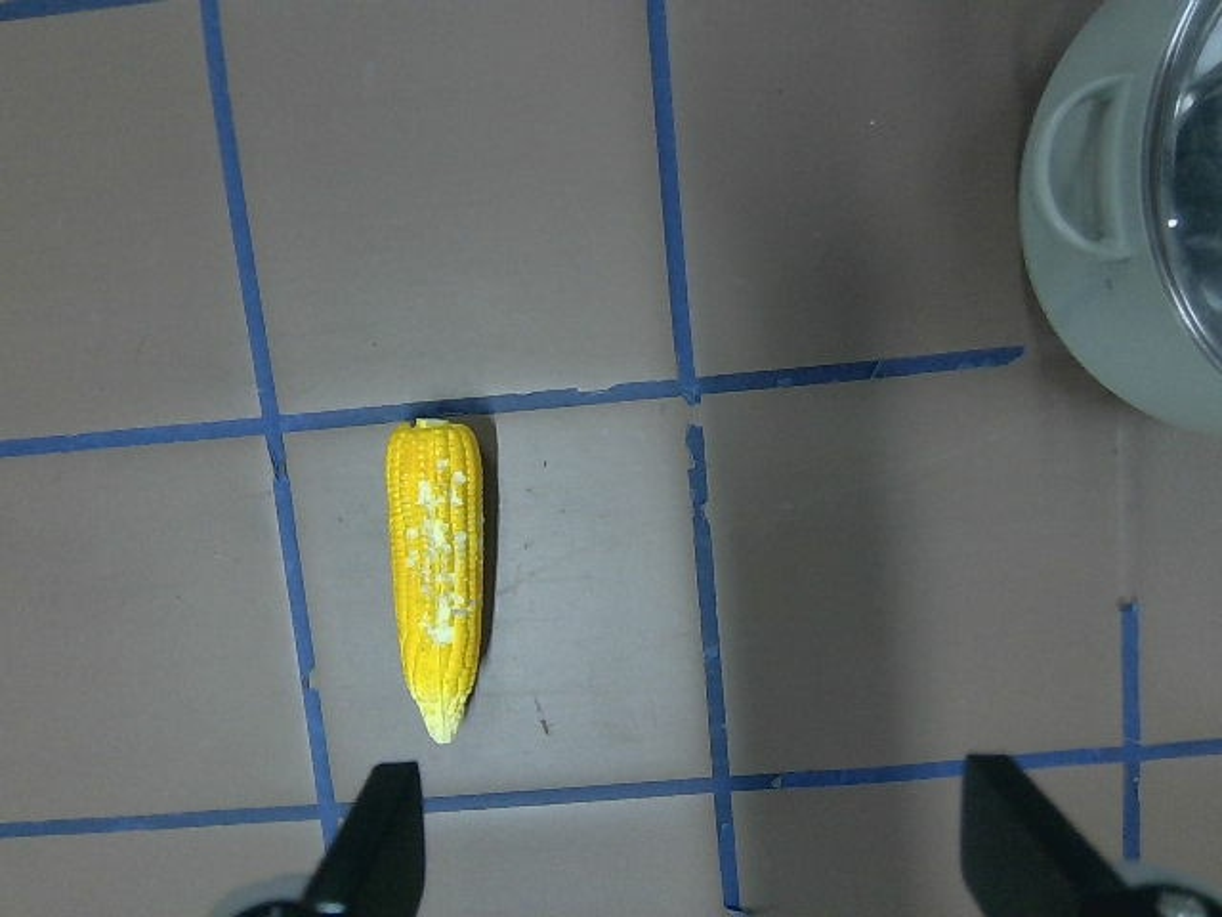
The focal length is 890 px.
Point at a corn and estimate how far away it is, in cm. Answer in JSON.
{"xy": [434, 478], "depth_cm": 45.8}
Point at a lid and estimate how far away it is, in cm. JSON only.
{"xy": [1190, 48], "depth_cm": 33.5}
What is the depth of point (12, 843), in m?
0.55
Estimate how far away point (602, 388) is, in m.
0.49
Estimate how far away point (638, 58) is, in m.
0.47
